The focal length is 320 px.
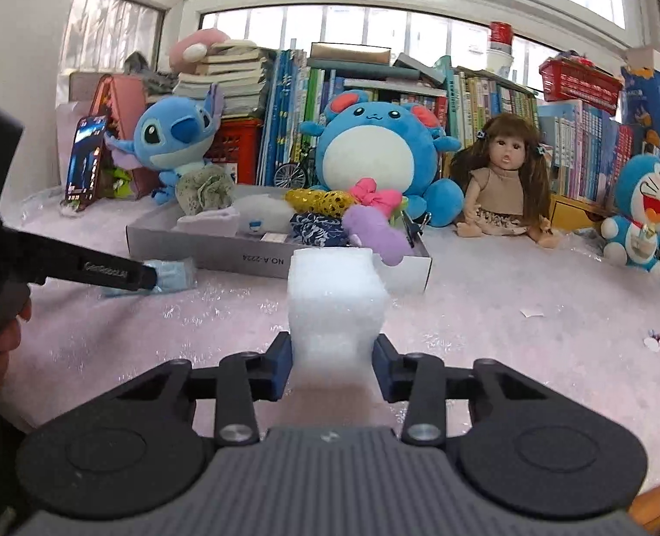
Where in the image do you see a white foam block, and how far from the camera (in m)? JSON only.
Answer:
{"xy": [335, 303], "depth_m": 0.125}

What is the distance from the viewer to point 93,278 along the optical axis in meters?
0.141

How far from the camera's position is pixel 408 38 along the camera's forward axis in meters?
0.716

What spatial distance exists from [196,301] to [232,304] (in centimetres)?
3.0

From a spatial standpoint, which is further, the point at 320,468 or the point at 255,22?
the point at 255,22

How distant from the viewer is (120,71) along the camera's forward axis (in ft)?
1.870

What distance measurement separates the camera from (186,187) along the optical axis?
36.0cm

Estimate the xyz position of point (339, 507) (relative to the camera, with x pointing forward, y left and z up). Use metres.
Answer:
(0.039, -0.001, -0.036)

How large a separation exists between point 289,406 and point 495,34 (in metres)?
0.852

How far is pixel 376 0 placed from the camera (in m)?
0.611

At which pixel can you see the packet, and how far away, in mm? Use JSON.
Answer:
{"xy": [173, 275], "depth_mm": 246}

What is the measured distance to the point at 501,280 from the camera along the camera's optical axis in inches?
13.04

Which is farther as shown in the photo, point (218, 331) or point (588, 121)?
point (588, 121)

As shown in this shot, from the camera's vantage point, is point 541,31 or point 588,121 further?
point 541,31

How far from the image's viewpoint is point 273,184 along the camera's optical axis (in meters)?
0.635

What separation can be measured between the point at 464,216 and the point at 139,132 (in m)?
0.537

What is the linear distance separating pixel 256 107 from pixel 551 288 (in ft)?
1.858

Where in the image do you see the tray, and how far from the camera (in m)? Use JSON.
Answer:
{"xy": [411, 274], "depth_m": 0.276}

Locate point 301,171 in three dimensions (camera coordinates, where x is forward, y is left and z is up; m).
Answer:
(0.611, 0.057, 0.188)

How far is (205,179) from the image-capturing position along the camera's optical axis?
363mm
